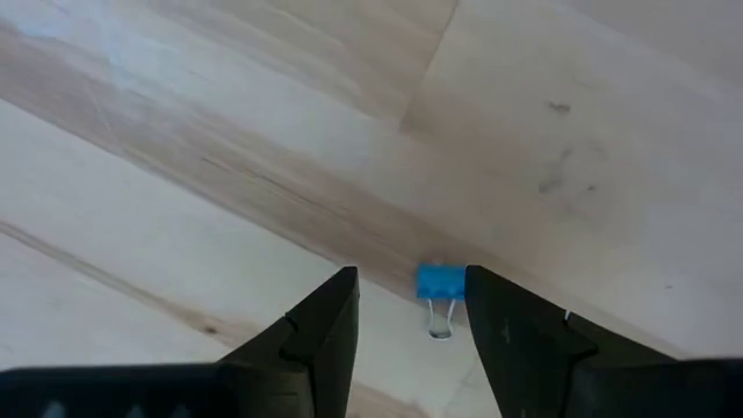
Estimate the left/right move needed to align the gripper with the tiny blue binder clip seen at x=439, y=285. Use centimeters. right: 1.0 centimeters
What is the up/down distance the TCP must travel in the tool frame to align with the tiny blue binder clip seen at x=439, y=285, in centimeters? down: 0.6 centimeters
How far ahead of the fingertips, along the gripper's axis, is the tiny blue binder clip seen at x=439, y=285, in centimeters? around 0.7 centimeters
